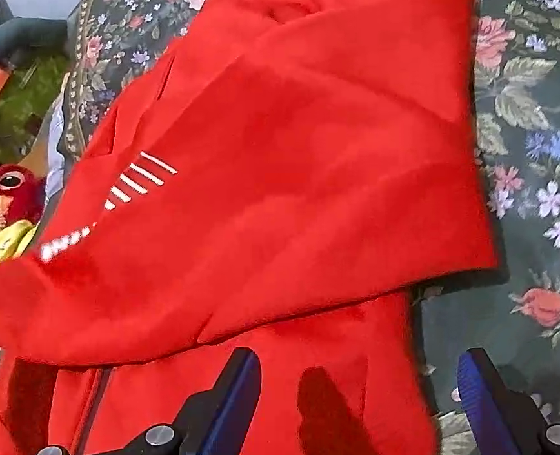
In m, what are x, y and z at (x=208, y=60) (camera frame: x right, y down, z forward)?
(-0.059, -0.129, 0.286)

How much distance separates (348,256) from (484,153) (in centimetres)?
9.1

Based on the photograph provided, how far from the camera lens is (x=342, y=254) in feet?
0.525

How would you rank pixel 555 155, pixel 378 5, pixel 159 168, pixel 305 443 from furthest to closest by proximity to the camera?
1. pixel 159 168
2. pixel 378 5
3. pixel 555 155
4. pixel 305 443

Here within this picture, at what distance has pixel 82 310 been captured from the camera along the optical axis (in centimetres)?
23.9

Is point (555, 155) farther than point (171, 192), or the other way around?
point (171, 192)

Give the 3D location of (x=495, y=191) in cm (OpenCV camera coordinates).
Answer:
(10.1, -1.9, 16.8)

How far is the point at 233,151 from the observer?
226mm

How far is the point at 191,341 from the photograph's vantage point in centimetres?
19.1

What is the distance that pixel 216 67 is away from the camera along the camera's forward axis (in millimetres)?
274

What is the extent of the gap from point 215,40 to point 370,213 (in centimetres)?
21.3

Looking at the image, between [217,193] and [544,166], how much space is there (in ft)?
0.563

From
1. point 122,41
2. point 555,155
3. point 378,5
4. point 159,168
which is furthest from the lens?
point 122,41

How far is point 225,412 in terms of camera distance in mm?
86

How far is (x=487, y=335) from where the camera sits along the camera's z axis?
0.442 ft

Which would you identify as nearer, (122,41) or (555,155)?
(555,155)

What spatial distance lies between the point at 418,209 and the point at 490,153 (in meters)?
0.061

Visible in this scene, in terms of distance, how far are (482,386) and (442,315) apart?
6.5 cm

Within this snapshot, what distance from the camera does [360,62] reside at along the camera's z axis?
0.204 meters

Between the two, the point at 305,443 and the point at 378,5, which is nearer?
the point at 305,443

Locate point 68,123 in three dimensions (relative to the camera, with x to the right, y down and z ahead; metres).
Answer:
(-0.341, -0.166, 0.552)

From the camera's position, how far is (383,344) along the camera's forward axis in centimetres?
13.5

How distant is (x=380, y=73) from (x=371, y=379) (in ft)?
0.510
